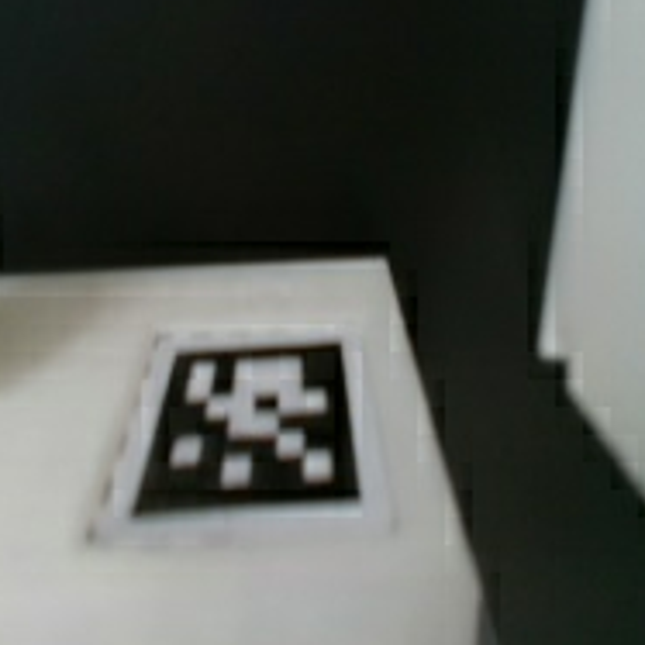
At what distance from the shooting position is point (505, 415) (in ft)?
0.347

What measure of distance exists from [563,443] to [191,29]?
8.2 centimetres

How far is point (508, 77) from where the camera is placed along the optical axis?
93 mm

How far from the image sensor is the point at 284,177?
0.092 m

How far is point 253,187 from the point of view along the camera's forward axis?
0.092 metres

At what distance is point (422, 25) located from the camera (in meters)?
0.090

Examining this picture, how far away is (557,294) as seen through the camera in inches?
3.92

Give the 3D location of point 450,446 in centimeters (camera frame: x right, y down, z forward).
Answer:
(2.5, 1.3, 10.6)

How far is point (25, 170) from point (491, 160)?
0.255 feet

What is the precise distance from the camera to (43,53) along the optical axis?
8.4cm

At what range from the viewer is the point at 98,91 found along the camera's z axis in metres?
0.086

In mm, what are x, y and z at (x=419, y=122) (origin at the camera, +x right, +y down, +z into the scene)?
(16, -19, 93)

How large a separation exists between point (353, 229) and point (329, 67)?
0.64 inches

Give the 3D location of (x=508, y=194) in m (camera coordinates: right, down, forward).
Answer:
(0.033, -0.013, 0.097)

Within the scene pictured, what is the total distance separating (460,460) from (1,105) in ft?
0.287

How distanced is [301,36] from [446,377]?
44 millimetres

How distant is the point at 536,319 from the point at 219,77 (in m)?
0.062

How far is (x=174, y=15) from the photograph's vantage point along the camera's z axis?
85 millimetres
